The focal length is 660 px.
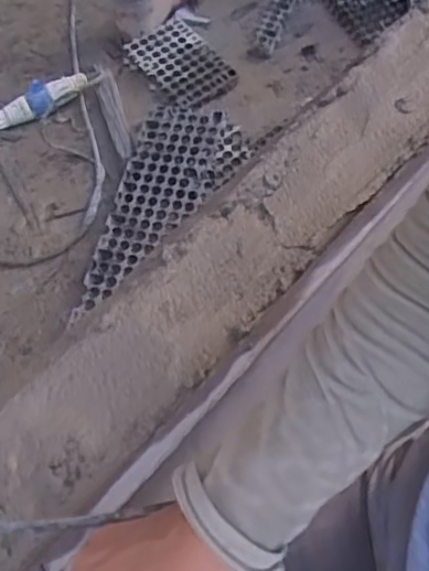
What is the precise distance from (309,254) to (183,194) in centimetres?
65.5

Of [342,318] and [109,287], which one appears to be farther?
[109,287]

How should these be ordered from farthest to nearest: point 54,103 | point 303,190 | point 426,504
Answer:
point 54,103
point 303,190
point 426,504

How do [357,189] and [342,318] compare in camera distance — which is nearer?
[342,318]

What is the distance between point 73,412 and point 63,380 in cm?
2.4

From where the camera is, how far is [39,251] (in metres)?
1.190

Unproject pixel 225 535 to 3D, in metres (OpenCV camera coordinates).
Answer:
(0.006, 0.119, 0.325)

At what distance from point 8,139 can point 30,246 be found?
0.856ft

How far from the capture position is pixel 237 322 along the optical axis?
19.88 inches

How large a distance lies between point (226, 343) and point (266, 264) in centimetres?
7.4

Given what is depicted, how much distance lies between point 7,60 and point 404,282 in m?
1.329

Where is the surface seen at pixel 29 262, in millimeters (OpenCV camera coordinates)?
(-330, -42, 1182)

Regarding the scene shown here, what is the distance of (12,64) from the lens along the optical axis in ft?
4.694

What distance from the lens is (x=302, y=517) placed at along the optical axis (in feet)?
1.120

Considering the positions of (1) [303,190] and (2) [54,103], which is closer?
(1) [303,190]

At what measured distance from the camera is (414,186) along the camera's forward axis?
520 millimetres

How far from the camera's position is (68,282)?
3.806ft

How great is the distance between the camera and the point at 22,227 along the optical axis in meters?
1.222

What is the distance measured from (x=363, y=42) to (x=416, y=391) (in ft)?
4.058

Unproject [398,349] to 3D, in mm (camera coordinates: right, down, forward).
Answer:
(97, 33, 344)

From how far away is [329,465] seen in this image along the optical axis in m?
0.338

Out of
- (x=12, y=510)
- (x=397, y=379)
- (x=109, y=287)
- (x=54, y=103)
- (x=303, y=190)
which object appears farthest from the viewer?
(x=54, y=103)

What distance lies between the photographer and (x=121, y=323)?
49.6 cm
